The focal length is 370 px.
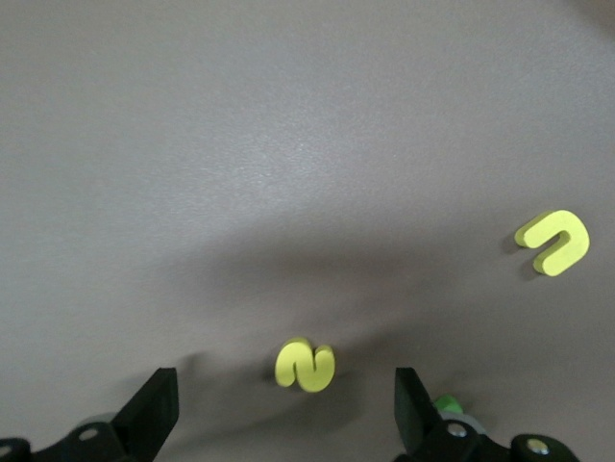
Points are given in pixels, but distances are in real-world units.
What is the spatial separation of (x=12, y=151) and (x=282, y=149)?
0.116m

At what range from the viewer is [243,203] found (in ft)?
0.525

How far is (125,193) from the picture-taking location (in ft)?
0.523

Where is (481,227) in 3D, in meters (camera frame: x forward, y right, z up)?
(0.161, 0.075, 0.003)

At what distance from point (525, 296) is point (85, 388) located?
199 millimetres

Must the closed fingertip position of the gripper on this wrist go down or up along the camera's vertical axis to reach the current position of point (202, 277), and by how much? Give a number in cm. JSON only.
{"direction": "up", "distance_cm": 4.4}

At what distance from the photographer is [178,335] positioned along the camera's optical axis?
163 mm

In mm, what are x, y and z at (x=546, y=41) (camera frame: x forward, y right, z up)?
(158, 101, 82)

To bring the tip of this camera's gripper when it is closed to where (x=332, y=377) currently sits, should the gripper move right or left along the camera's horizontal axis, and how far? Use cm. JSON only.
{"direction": "right", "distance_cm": 1.9}

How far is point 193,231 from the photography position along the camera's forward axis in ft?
0.526

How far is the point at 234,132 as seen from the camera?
0.158m

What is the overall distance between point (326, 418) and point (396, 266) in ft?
0.245

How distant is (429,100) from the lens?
15.8cm

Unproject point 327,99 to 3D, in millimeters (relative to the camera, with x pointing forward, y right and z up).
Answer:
(158, 7, 58)

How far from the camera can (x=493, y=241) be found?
162mm

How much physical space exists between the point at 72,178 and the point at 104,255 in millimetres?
36

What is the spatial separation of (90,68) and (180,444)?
168 mm

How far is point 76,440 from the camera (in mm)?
101

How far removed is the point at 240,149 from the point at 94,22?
0.081 metres

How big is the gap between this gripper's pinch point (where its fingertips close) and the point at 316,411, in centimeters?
2.1

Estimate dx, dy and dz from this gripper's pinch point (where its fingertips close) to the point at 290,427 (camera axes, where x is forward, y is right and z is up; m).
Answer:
(0.001, 0.001, -0.024)

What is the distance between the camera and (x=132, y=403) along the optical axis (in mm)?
121
